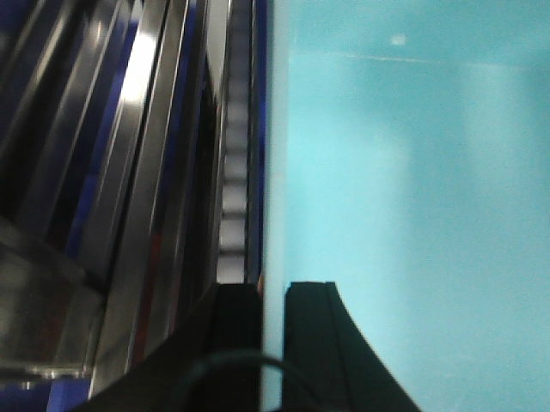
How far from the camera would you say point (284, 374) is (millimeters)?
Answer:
Estimated at 77 mm.
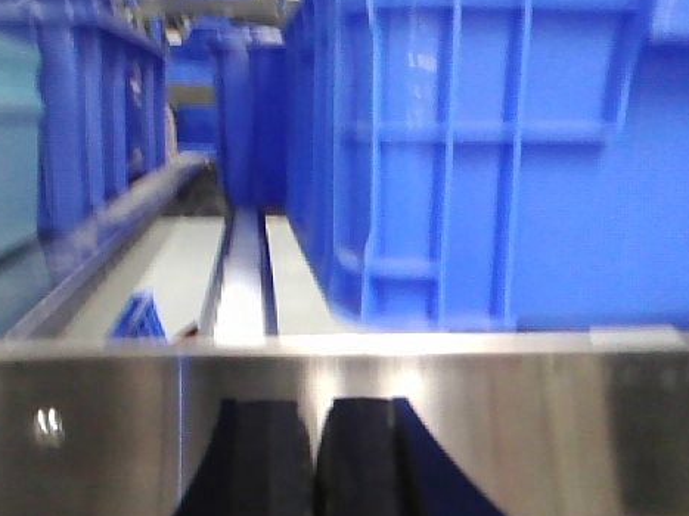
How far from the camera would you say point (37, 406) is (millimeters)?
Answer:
Estimated at 227 mm.
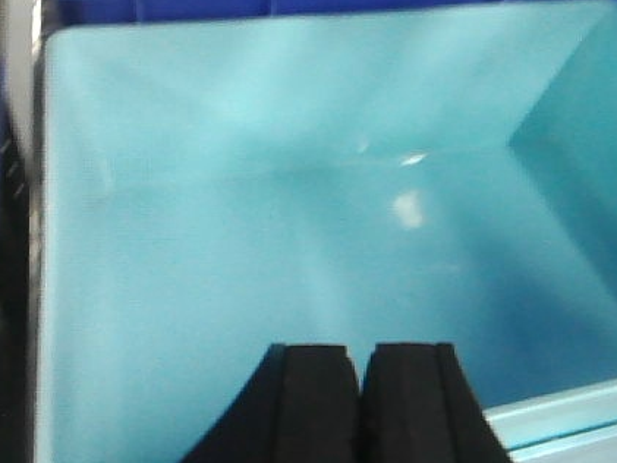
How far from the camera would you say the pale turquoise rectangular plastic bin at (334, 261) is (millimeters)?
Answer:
Estimated at 395 mm.
